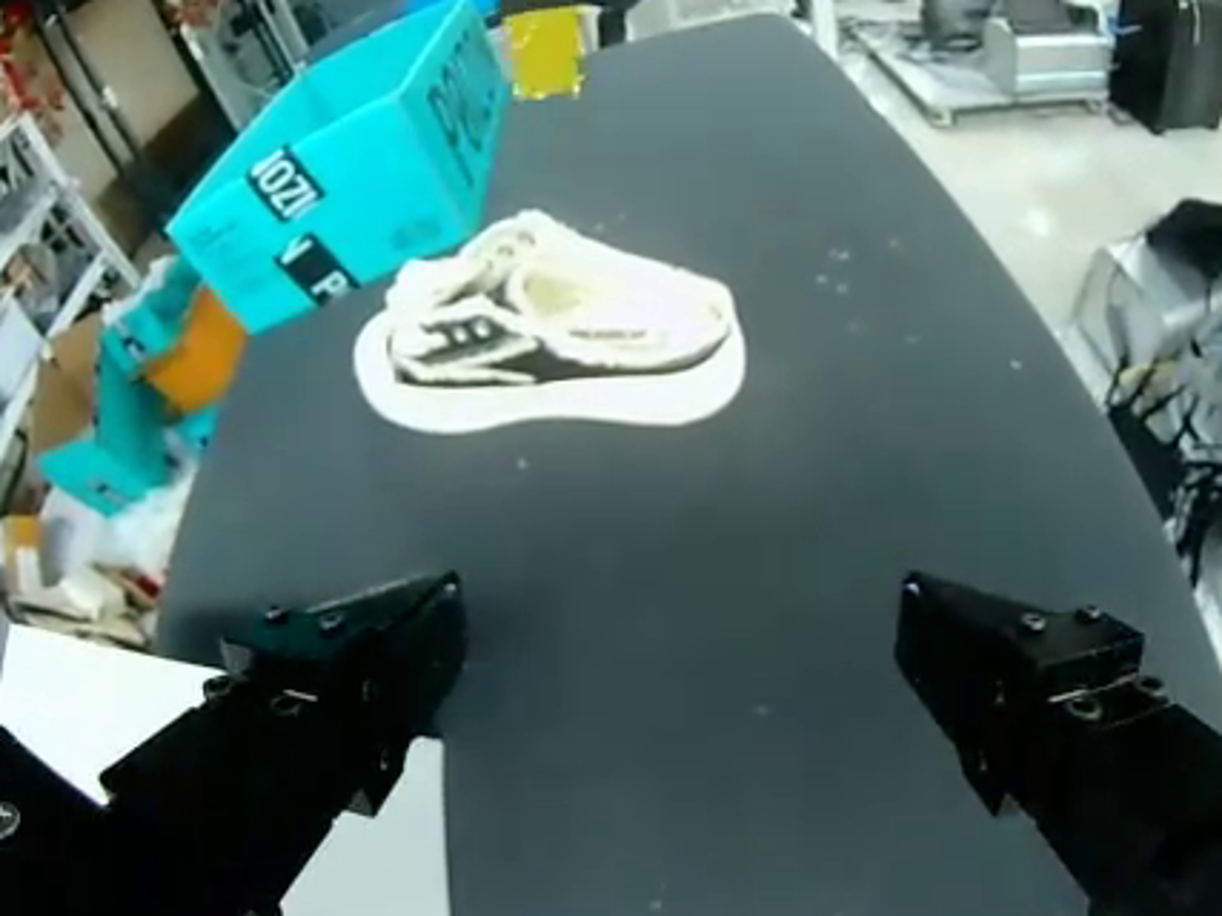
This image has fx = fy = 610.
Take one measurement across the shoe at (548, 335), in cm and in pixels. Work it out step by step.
Actual size ≈ 11.5 cm
Edge pixels: (545, 215), (551, 415)
Apparent size = sqrt((551 - 545)^2 + (415 - 215)^2) = 200 px
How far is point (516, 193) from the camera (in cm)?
54.7
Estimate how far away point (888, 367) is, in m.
0.33
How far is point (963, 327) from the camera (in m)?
0.33
